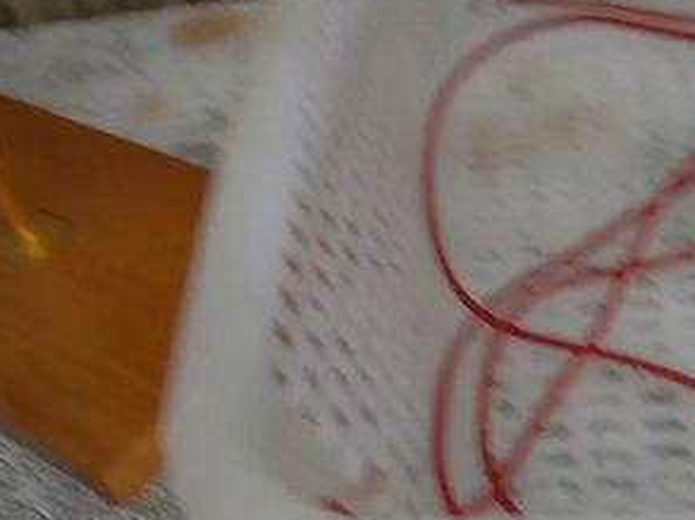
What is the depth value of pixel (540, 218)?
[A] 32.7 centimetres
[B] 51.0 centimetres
A
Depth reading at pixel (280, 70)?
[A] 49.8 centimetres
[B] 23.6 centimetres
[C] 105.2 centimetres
B
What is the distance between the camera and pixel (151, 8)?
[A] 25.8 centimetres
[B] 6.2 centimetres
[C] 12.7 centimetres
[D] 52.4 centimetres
D
